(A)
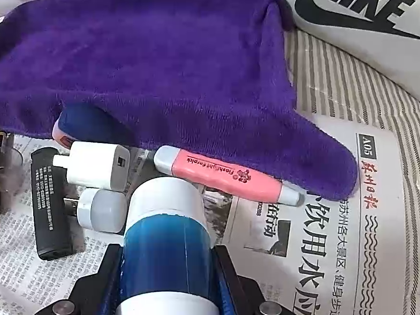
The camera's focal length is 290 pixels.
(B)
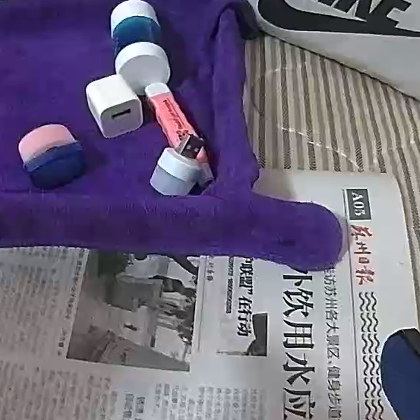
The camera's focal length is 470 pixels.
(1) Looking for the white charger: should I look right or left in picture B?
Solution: Left
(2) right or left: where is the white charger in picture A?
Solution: Left
